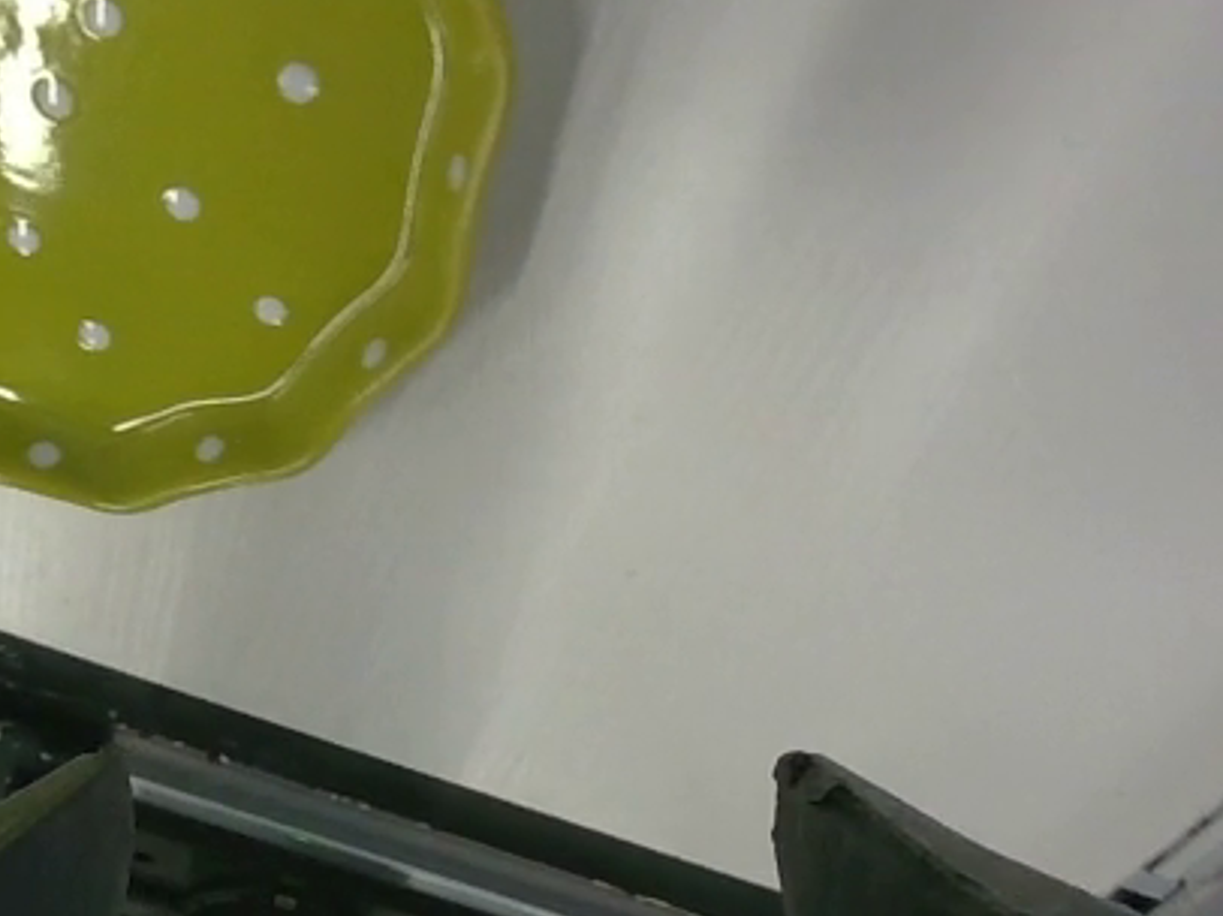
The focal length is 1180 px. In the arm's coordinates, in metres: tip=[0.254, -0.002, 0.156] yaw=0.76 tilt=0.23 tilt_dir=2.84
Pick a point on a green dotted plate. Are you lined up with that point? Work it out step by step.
Green dotted plate: at (91, 194)
Spot straight below the gripper: (528, 301)
Offset right in the image ≈ -0.094 m
Offset up in the image ≈ 0.023 m
Image right, in the arm's axes = (cos(yaw), sin(yaw)) = (cos(0.76), sin(0.76)) = (0.725, 0.689)
Image up, in the arm's axes = (-sin(yaw), cos(yaw)) = (-0.689, 0.725)
Move = offset right · image right + offset up · image up = -0.094 · (0.725, 0.689) + 0.023 · (-0.689, 0.725) = (-0.084, -0.048) m
Goal = tip + move = (0.254, -0.002) + (-0.084, -0.048) = (0.170, -0.050) m
Distance to move = √((-0.084)² + (-0.048)²) = 0.097 m
Lined up (within 0.02 m)? 0.097 ≥ 0.02, so no
